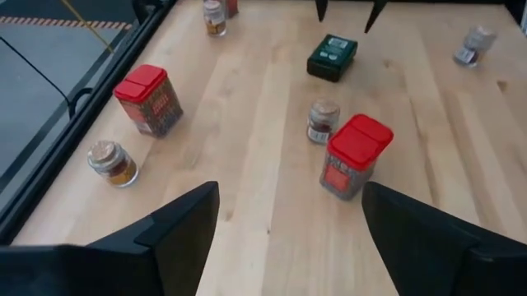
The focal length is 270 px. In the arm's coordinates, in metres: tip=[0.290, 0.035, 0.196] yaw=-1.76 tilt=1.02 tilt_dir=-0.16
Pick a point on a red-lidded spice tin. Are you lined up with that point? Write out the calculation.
Red-lidded spice tin: at (357, 144)
Spot straight below the gripper: (284, 294)
Error right in the picture ≈ 0.078 m
Error up in the picture ≈ 0.121 m
Picture right, in the arm's axes = (cos(yaw), sin(yaw)) = (cos(-1.76), sin(-1.76)) = (-0.188, -0.982)
Picture up, in the arm's axes = (-sin(yaw), cos(yaw)) = (0.982, -0.188)
Move = error right × picture right + error up × picture up = 0.078 × (-0.188, -0.982) + 0.121 × (0.982, -0.188) = (0.104, -0.099) m
Target = tip + move = (0.290, 0.035) + (0.104, -0.099) = (0.394, -0.064) m
Distance to move = √(0.104² + (-0.099)²) = 0.144 m
Lined up (within 0.02 m)? 0.144 ≥ 0.02, so no
